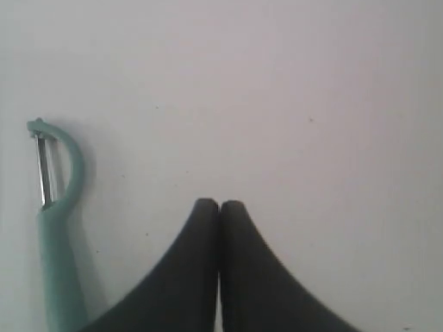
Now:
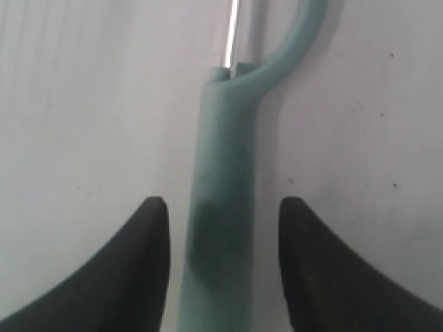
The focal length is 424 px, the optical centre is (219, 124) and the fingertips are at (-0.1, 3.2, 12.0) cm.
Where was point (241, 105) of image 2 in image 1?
[54, 217]
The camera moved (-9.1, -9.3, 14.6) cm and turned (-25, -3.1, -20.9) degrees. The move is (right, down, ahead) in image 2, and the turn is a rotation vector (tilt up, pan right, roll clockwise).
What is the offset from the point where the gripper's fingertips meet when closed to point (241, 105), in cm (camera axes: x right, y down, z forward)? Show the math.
Same point in image 1: (54, 217)
Lens distortion: small
With the camera's turn undone = (54, 217) rotated by (25, 3.1, 20.9) degrees = (87, -29)
Parallax in x = 87 − 241 = -154 px
Pixels from centre = 87 − 219 = -132 px
Depth = (focal length × move right − pixels from centre × move ahead) ÷ parallax = (424 × (-9.1) − (-132) × 14.6) ÷ (-154) = (-3858.4 − (-1927.2)) ÷ (-154) = -1931.2 ÷ (-154) = 12.5 cm
Right of the camera = (x − centre x) × depth ÷ focal length = (241 − 219) × 12.5 ÷ 424 = 0.6 cm
Down from the camera = (y − centre y) × depth ÷ focal length = (105 − 124) × 12.5 ÷ 424 = -0.6 cm
From the fingertips = (right, down, depth) − fingertips = (0.6, -0.6, 12.5) − (-0.1, 3.2, 12.0) = (0.7, -3.8, 0.5) cm
Would closing now pinch that exact spot? no
